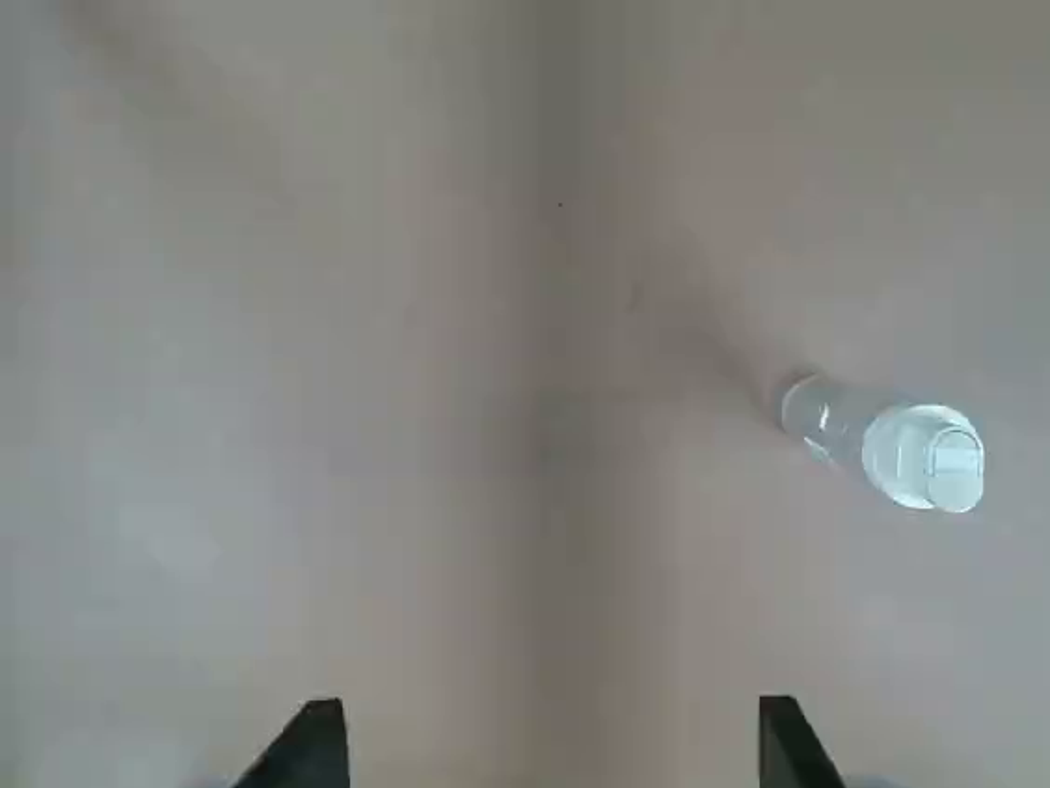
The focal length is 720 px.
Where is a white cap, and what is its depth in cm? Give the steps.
Location: (924, 451)
Edges: (862, 458), (983, 458)
Apparent span = 983 − 862 = 121 px
Real span ≈ 6.9 cm
Depth = focal length × real span ÷ apparent span = 720 × 6.9 ÷ 121 = 41.1 cm
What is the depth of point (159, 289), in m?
0.609
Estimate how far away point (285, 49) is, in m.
0.574
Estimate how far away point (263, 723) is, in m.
0.680
